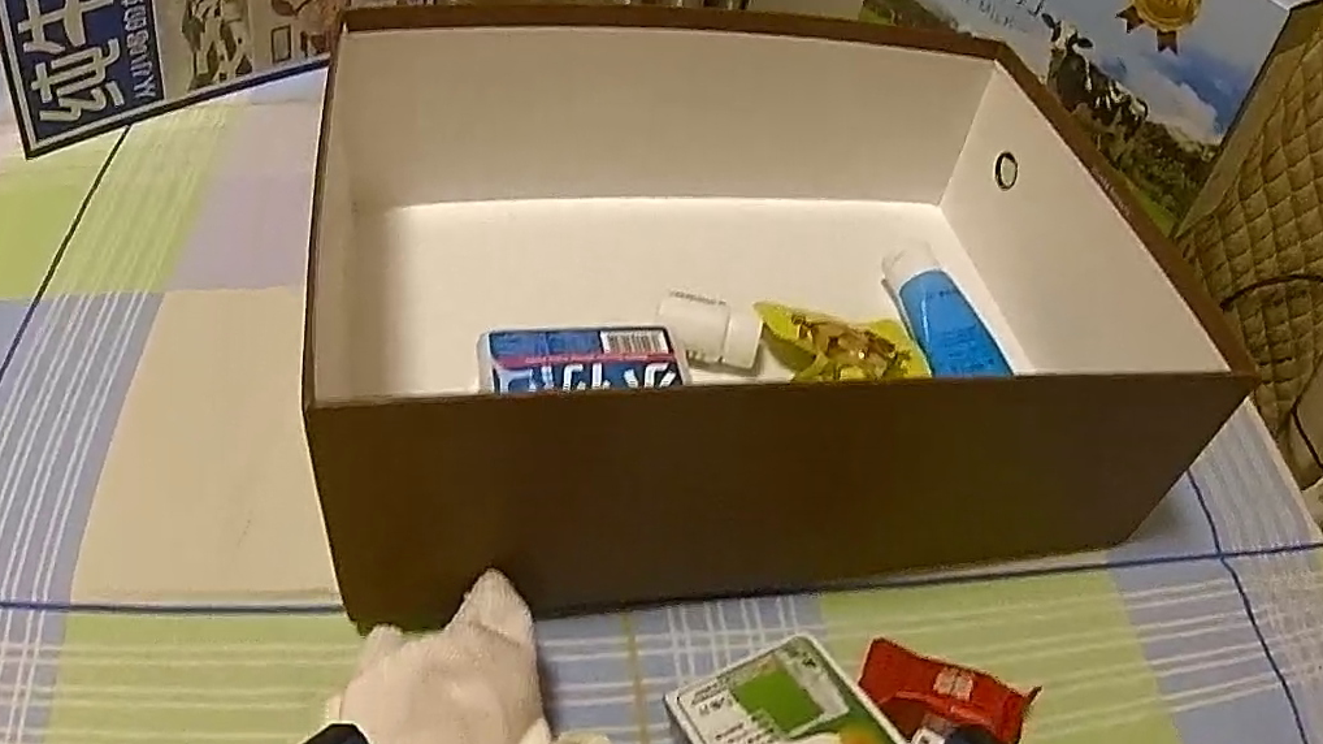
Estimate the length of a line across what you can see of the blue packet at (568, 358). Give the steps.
True size: about 7.9 cm
Edge pixels: (482, 363), (676, 354)
Apparent size = sqrt((676 - 482)^2 + (363 - 354)^2) = 194 px
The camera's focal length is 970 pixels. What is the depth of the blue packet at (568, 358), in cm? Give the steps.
Distance = focal length * true size / apparent size = 970 * 7.9 / 194 = 39.5 cm
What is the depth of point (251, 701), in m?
0.31
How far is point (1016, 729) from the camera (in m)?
0.33
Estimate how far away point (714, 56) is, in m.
0.44
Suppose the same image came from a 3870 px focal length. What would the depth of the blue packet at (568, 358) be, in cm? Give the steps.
Distance = focal length * true size / apparent size = 3870 * 7.9 / 194 = 157.6 cm
